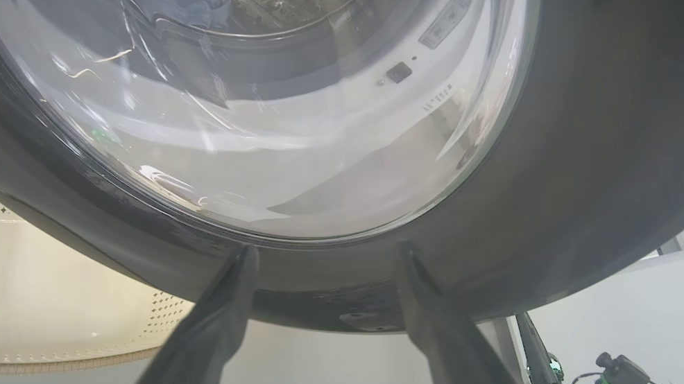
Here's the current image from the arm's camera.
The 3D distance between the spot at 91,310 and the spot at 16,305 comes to 8.6 cm.
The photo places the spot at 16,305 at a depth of 40.9 cm.
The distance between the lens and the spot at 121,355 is 45.8 cm.
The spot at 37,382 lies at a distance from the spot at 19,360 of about 3.6 cm.
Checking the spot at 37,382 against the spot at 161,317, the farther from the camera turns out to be the spot at 161,317.
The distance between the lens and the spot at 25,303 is 41.6 cm.
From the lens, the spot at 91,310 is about 46.7 cm away.
